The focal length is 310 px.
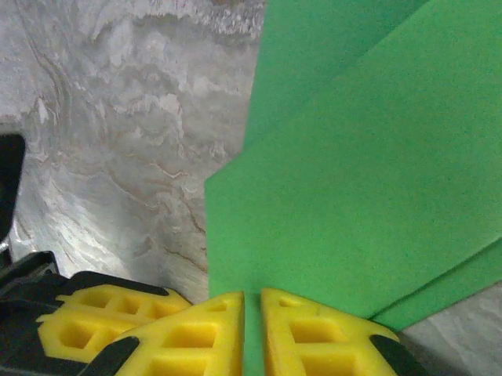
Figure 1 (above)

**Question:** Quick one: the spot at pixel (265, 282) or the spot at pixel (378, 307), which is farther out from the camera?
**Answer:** spot at pixel (265, 282)

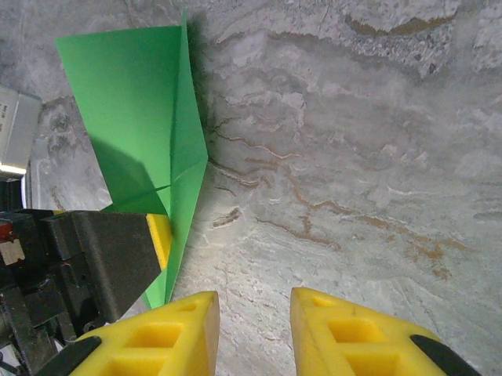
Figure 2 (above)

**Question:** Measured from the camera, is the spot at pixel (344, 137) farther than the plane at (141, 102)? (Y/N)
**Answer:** N

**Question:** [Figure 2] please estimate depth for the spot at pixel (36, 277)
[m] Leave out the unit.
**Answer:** 0.134

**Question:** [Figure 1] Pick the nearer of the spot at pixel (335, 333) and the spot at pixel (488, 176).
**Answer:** spot at pixel (488, 176)

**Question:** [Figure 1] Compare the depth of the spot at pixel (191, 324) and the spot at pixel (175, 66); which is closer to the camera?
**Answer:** spot at pixel (191, 324)

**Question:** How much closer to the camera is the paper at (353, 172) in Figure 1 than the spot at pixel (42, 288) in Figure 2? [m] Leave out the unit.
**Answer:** 0.064

